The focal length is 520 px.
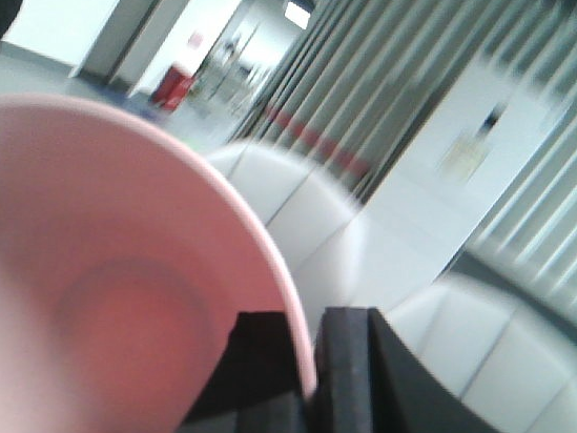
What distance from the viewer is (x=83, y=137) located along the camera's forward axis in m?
0.118

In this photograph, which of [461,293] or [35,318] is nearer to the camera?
[35,318]

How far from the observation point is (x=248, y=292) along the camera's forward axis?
0.130m

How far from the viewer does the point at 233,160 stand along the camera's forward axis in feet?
3.720

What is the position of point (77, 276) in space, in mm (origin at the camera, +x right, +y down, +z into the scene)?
(-61, 18, 153)

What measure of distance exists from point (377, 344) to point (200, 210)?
56mm

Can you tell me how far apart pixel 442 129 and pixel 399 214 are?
0.524 m

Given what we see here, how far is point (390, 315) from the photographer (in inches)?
39.41

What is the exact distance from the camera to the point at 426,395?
81 millimetres

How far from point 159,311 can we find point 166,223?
2.6cm

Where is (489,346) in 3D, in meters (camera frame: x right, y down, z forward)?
(0.410, 0.265, 1.061)

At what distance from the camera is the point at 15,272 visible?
150 mm

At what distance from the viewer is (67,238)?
147 millimetres

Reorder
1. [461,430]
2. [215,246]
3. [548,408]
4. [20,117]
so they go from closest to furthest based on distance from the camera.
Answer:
[461,430]
[20,117]
[215,246]
[548,408]

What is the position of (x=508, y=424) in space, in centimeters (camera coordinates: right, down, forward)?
(42.2, 39.8, 100.3)

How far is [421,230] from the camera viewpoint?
2.839 meters

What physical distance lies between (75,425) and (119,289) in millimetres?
41

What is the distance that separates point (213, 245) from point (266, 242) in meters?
0.034

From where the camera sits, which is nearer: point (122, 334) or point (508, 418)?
point (122, 334)

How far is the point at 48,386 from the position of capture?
15.5 cm

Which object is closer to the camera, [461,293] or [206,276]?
[206,276]

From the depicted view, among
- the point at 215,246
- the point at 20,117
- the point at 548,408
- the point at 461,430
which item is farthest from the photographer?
the point at 548,408
